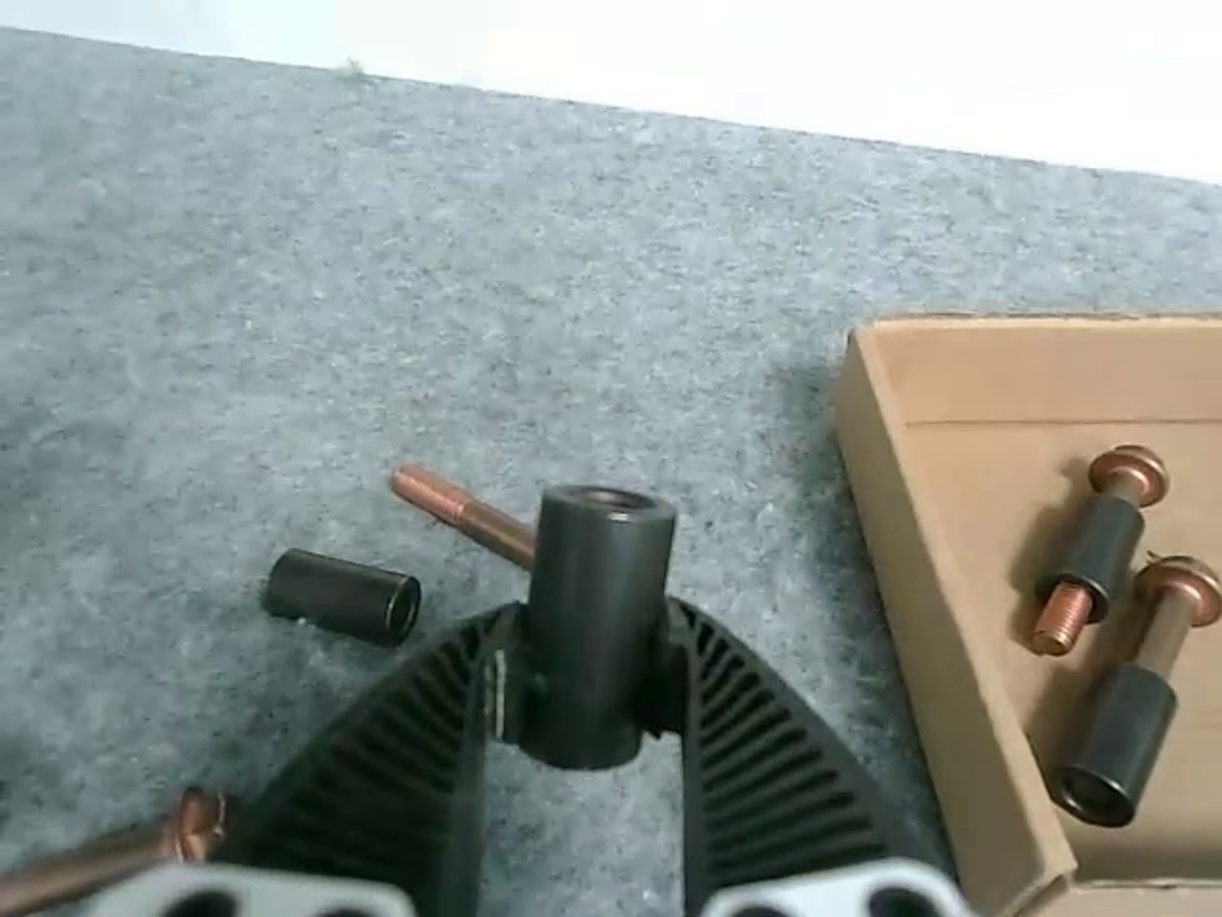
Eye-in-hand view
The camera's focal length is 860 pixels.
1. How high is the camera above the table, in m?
0.190
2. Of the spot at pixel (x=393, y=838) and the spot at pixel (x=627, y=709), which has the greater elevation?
spot at pixel (x=393, y=838)
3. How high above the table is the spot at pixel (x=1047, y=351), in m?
0.030
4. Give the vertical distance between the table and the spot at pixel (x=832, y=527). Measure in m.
0.000
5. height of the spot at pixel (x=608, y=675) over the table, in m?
0.092
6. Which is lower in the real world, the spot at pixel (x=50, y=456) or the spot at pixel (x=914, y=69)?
spot at pixel (x=50, y=456)
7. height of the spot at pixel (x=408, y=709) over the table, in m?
0.104
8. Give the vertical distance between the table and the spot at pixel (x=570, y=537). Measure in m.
0.104
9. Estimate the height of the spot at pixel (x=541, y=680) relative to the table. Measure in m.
0.091
